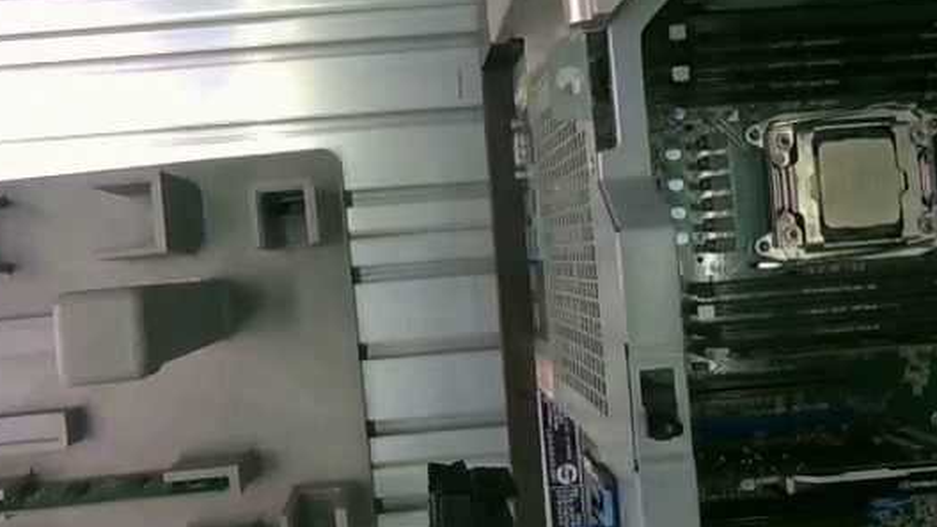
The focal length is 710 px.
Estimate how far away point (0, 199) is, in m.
0.348
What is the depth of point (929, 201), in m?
0.346
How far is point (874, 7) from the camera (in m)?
0.351
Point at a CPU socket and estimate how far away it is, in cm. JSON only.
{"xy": [850, 174], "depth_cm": 34.4}
